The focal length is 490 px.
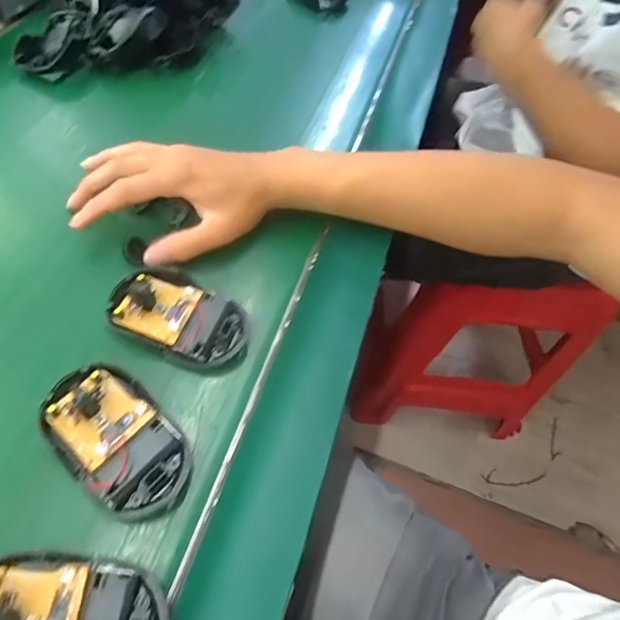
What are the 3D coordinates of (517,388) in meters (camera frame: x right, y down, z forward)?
(0.395, 0.146, 0.996)

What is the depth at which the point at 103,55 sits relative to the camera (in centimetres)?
44.7

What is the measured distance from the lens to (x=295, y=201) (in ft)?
1.256

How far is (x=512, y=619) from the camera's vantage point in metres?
0.399

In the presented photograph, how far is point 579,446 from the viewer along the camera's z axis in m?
1.241

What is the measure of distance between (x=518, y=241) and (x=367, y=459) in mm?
812

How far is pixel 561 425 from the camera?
4.098 ft

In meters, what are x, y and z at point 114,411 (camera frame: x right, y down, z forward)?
(-0.117, 0.060, 0.290)

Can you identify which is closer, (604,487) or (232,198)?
(232,198)

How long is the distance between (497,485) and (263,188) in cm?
99.4

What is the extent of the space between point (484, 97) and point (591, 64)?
21.8 cm

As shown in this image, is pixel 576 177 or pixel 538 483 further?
pixel 538 483

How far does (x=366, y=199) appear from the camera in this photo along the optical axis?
1.270 ft

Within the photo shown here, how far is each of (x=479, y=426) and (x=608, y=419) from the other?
12.36 inches

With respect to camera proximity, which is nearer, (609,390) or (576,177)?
(576,177)

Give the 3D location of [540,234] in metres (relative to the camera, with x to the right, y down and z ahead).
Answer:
(0.165, -0.056, 0.364)

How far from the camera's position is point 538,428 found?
4.113 ft

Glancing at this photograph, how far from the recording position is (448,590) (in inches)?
16.84

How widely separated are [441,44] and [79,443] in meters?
0.628

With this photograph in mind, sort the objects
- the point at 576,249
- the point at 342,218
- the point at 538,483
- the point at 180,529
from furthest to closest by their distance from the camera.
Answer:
1. the point at 538,483
2. the point at 342,218
3. the point at 576,249
4. the point at 180,529

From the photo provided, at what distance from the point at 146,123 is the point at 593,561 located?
116.3 cm

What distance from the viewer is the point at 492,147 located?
71.3 cm

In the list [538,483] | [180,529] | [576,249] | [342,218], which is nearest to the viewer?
[180,529]
